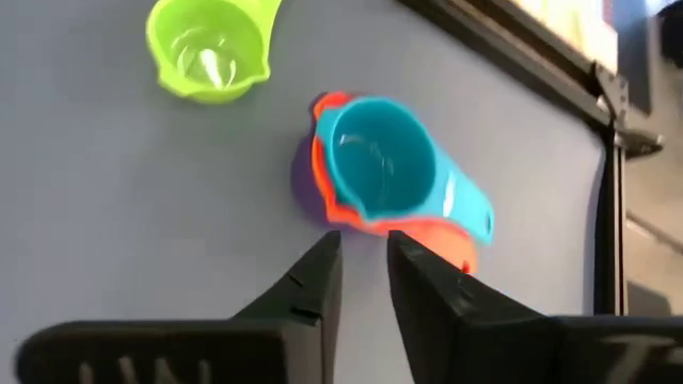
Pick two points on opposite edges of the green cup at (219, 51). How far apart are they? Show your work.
Physical span: about 6.4 cm
Opposite edges: (151, 51), (268, 51)
Span in the image = 268 - 151 = 117 px
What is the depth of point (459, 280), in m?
0.073
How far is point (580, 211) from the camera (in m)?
0.356
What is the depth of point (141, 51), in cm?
21.3
